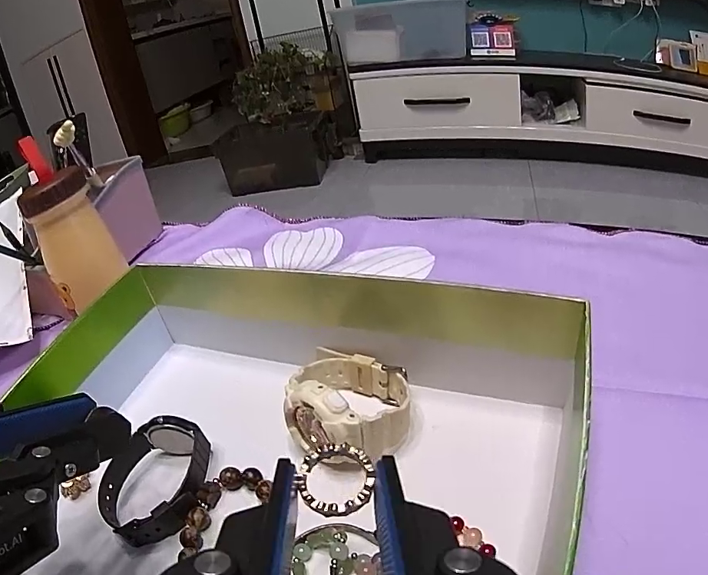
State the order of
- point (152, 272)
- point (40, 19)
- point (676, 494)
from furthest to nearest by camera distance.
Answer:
point (40, 19) > point (152, 272) > point (676, 494)

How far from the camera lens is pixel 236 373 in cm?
29.7

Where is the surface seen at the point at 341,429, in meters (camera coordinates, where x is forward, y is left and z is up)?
(0.207, 0.006, -0.064)

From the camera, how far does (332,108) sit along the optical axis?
6.013 feet

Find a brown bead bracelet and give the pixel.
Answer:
(225,480)

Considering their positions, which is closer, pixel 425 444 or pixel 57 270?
pixel 425 444

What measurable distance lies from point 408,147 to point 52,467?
1780 mm

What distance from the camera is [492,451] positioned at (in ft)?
0.721

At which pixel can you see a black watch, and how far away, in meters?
(158, 480), 0.233 meters

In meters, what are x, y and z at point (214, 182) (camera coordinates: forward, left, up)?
(2.026, 0.616, 0.484)

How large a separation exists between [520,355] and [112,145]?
2795 mm

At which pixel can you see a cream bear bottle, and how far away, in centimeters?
(74, 249), 33.5 centimeters

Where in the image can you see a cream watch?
(346, 401)

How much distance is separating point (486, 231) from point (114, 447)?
0.338 m

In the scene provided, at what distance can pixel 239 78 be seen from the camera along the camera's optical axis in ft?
5.928

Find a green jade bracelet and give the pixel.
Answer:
[327, 556]

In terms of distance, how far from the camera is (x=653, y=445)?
0.666ft

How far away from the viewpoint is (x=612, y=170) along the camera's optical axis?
1.542 metres

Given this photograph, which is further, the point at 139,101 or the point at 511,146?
the point at 139,101

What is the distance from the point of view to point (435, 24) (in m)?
1.464

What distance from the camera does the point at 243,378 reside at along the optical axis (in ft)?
0.960

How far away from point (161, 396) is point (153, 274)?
82 mm

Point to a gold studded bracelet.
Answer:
(335,484)
